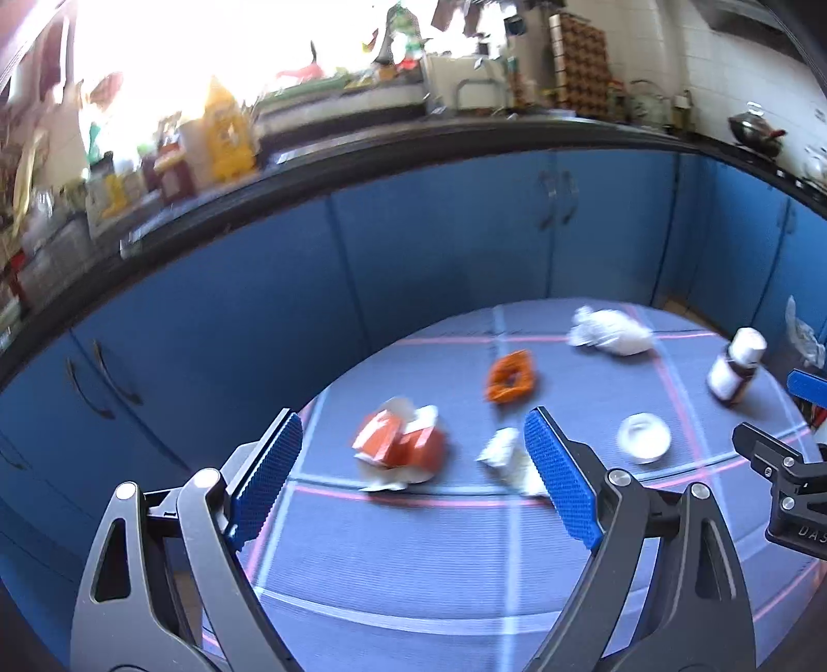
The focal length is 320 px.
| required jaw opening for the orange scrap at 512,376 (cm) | 4.0 |
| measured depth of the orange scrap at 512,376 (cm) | 25.8 |
